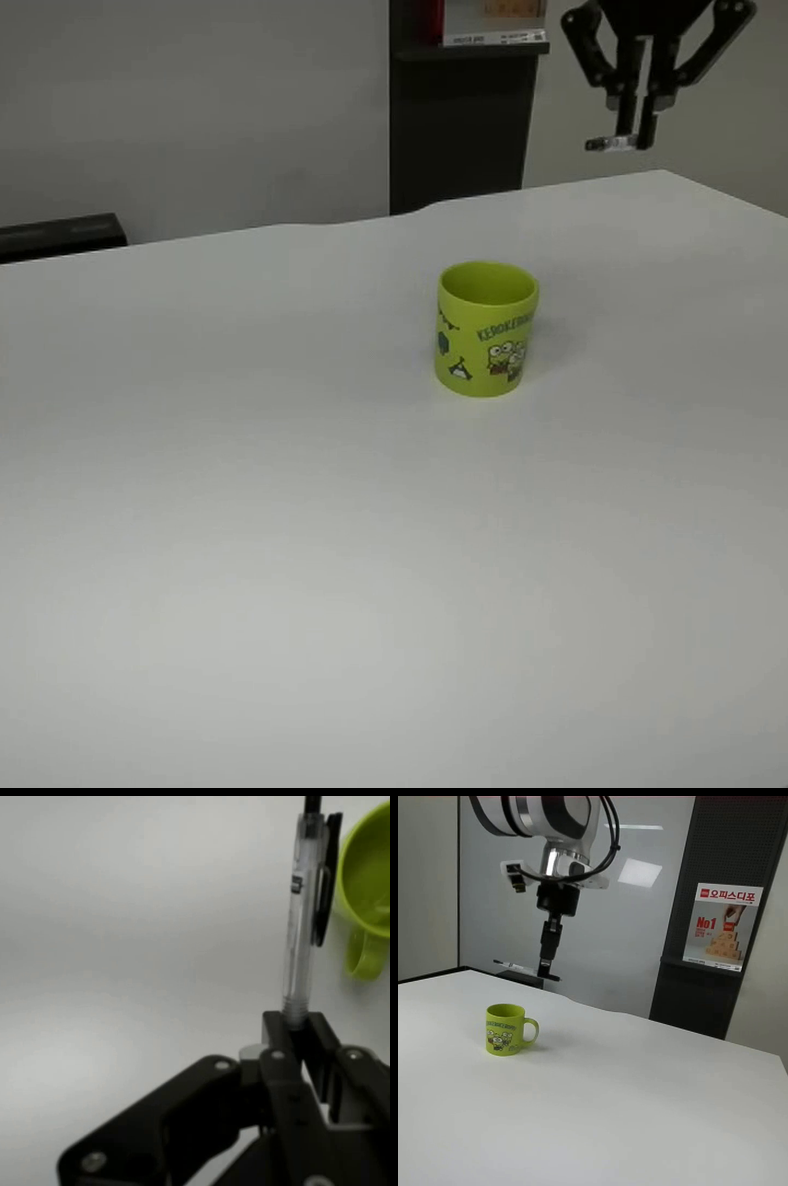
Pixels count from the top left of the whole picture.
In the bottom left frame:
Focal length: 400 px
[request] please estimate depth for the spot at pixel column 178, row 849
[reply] 34.7 cm
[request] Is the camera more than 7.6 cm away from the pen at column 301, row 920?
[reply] yes
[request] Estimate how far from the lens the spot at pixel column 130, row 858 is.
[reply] 35.5 cm
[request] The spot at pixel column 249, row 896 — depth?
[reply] 34.6 cm
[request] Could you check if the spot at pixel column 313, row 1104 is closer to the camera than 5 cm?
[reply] no
